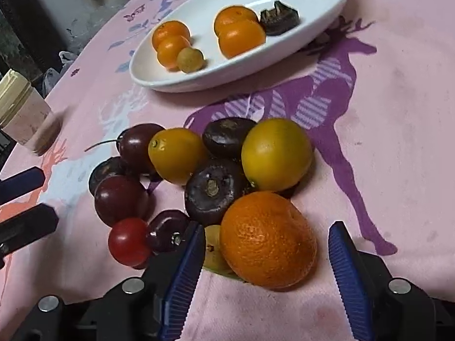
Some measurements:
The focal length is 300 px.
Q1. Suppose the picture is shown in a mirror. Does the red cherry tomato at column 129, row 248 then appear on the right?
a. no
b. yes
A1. b.

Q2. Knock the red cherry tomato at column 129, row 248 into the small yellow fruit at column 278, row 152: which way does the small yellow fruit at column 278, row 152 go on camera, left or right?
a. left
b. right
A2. b.

